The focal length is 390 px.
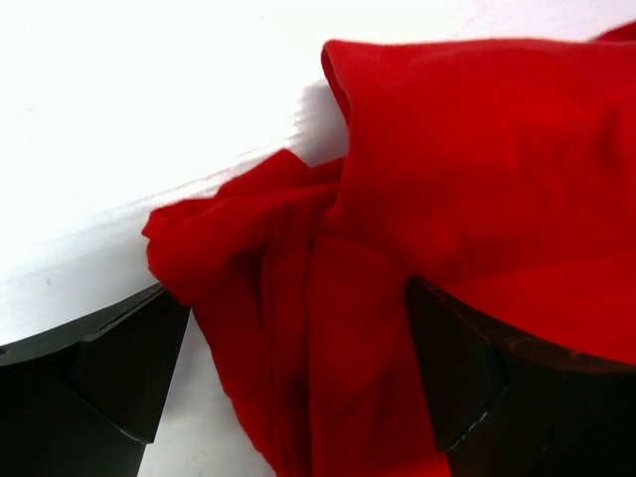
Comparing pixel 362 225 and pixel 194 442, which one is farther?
pixel 194 442

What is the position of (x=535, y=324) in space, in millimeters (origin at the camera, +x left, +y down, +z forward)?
(-85, 31, 146)

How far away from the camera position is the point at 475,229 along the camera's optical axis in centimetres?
13.6

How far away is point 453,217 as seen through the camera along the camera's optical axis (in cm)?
13.5

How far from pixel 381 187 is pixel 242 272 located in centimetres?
5.7

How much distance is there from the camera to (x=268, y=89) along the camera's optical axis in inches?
5.60

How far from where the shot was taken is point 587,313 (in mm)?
150

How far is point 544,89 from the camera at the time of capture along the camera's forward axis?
13.2 centimetres

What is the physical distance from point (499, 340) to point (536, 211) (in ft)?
0.247

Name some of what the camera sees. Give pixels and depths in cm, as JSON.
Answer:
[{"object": "bunched cloth", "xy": [328, 299], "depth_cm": 13.7}]

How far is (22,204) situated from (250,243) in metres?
0.086

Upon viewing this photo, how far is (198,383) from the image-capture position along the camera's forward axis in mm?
159

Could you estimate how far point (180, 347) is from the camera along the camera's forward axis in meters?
0.141

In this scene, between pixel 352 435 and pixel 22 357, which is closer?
pixel 22 357

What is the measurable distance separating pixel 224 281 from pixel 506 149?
0.107m

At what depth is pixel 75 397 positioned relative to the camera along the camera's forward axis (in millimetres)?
80

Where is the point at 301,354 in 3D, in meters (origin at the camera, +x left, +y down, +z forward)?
(0.003, 0.040, 0.140)
